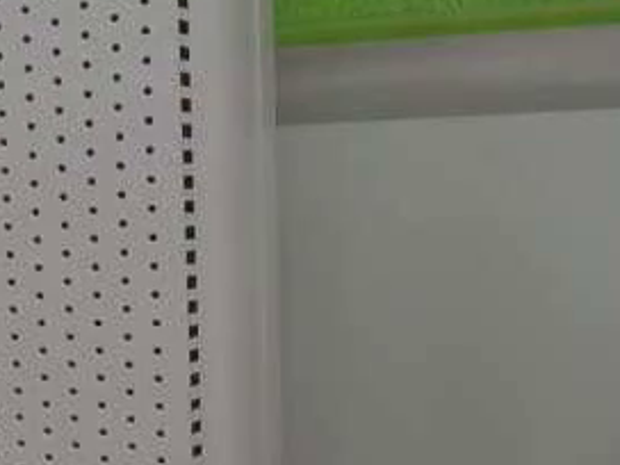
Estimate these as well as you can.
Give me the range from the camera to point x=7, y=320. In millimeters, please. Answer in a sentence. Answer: Seen from the camera, point x=7, y=320 lies at a depth of 500 millimeters.
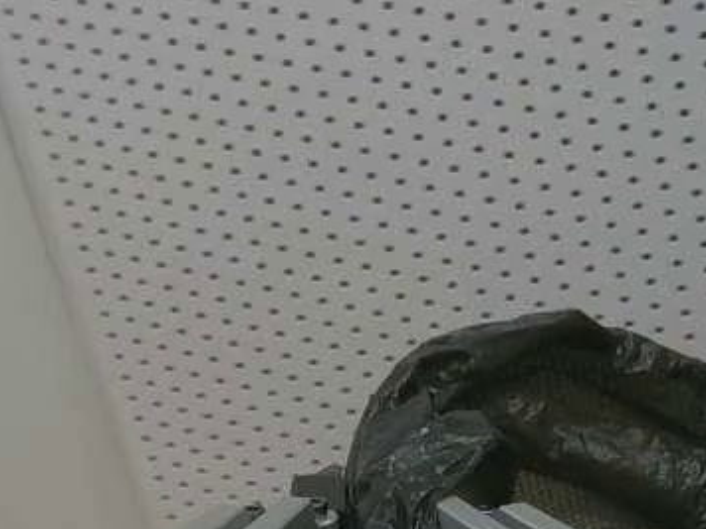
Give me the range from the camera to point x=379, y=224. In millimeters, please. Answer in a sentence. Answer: Seen from the camera, point x=379, y=224 lies at a depth of 565 millimeters.
